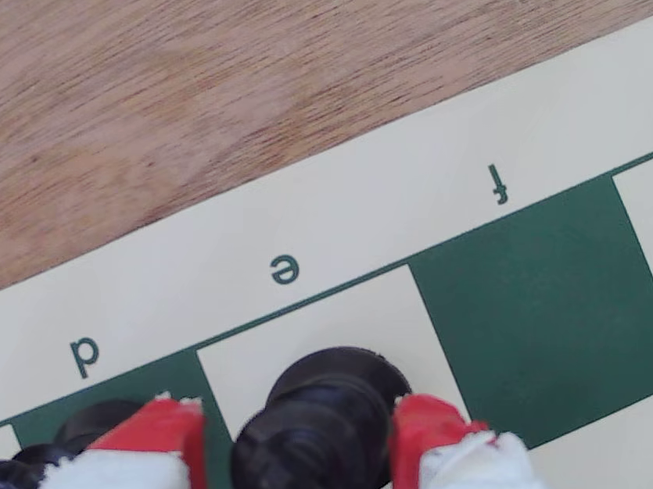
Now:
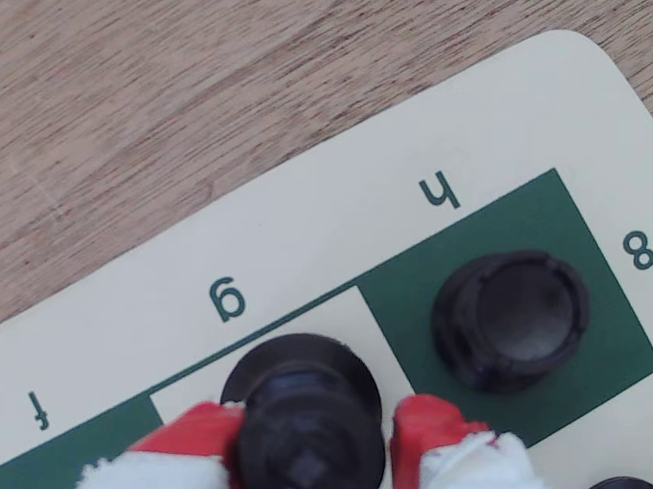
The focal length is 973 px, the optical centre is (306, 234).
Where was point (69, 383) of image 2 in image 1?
[532, 158]
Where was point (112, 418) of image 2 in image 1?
[573, 196]
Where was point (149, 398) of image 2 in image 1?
[612, 179]
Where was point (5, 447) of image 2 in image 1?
[456, 222]
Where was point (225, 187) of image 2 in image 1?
out of view
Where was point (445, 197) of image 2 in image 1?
out of view
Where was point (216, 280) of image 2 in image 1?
out of view
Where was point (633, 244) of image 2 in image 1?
out of view
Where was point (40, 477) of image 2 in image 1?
[490, 254]
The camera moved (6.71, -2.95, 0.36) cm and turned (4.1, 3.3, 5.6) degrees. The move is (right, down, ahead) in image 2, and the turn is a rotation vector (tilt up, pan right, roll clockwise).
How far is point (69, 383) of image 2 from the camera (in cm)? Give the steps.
Same point in image 1: (532, 158)
Lens distortion: too large to triangulate
Estimated depth ~ 15.7 cm
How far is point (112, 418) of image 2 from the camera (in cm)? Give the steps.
Same point in image 1: (573, 196)
Lens distortion: too large to triangulate
Estimated depth ~ 15.5 cm
